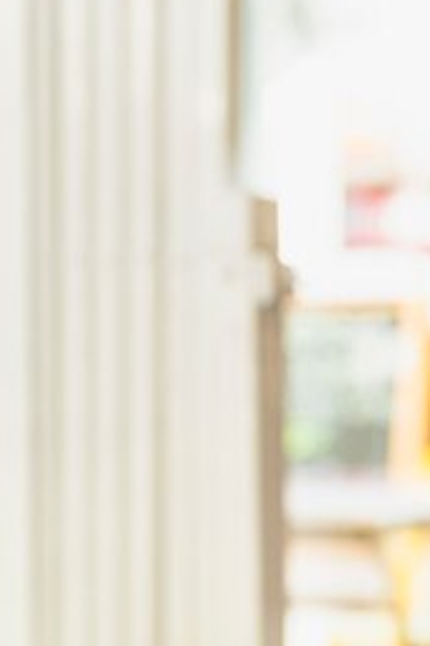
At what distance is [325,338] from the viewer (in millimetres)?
6465

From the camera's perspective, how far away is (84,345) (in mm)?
2401

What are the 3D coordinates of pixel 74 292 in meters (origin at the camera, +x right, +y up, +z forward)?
(-0.17, 0.04, 2.40)

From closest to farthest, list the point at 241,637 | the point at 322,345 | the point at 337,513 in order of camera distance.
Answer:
the point at 241,637, the point at 337,513, the point at 322,345

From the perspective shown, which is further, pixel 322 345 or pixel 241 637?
pixel 322 345

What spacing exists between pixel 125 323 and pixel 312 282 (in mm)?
3065

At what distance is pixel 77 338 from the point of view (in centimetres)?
240

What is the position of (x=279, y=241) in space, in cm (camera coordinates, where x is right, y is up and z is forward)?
(8, 10, 238)

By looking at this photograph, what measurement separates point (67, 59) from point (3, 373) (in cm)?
38

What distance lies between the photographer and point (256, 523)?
236cm

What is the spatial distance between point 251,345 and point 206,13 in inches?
15.5

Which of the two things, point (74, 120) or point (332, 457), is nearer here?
point (74, 120)

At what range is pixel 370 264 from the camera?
618 cm

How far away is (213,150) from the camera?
236 centimetres

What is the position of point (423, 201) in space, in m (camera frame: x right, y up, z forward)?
(0.89, 0.51, 8.50)

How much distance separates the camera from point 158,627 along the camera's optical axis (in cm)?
239

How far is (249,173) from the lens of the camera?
2.59 meters

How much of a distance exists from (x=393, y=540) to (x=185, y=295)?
1.64m

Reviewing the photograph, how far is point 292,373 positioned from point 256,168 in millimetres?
3481

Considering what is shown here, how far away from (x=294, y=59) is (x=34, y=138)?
4.58 m

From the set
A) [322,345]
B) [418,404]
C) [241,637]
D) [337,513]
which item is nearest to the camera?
[241,637]

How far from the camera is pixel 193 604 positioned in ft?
7.82

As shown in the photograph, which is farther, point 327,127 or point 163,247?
point 327,127
